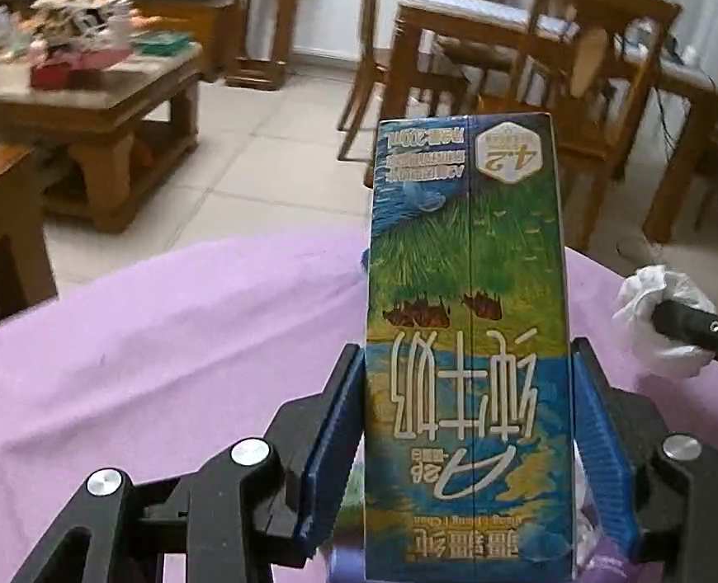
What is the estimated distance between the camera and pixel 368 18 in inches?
78.11

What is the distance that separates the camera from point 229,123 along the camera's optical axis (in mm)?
2482

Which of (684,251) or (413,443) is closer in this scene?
(413,443)

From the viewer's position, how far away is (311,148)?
235.7 centimetres

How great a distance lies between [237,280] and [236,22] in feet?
10.345

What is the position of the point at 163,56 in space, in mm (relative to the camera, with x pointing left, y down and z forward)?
(793, -856, 1714)

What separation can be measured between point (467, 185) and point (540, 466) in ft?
0.223

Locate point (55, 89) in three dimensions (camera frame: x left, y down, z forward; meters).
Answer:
(1.039, -0.602, 1.370)

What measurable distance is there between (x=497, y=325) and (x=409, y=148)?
0.050m

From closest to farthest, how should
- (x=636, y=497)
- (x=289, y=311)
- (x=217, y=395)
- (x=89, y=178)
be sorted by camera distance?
(x=636, y=497) < (x=217, y=395) < (x=289, y=311) < (x=89, y=178)

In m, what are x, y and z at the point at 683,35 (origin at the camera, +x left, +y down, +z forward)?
(-2.326, -1.877, 2.829)

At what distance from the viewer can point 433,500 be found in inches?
4.17

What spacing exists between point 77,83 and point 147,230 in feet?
1.829

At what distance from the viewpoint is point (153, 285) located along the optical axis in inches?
11.98

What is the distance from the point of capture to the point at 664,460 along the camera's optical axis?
6.9 centimetres

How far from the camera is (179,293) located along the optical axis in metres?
0.302

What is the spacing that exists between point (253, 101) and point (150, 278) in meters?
2.773

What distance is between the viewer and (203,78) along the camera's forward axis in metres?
2.997

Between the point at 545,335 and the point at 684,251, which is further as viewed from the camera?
the point at 684,251

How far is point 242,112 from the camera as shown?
103.25 inches

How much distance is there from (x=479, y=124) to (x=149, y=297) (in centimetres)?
24.2

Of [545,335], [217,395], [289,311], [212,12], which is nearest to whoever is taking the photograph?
[545,335]

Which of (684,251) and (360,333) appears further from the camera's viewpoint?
(684,251)
